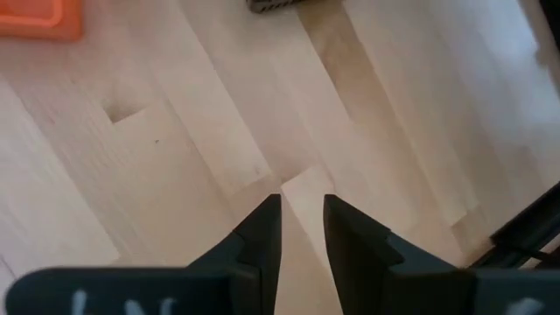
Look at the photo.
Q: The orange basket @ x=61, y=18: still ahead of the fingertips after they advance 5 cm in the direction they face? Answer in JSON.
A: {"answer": true}
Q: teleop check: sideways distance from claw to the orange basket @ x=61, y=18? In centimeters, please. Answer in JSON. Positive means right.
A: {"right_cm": -15.7}
